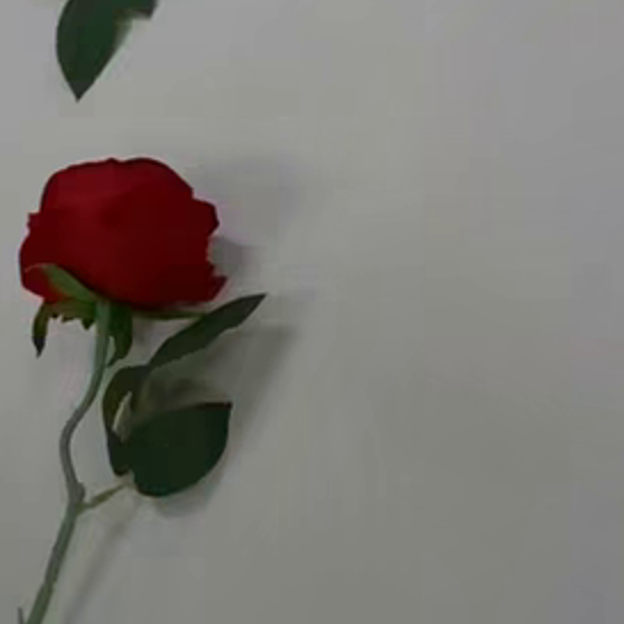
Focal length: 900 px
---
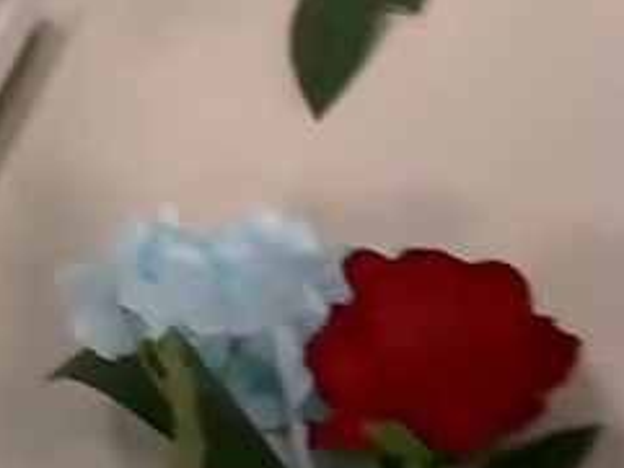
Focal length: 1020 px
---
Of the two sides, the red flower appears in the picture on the right.
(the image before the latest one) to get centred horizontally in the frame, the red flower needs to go right.
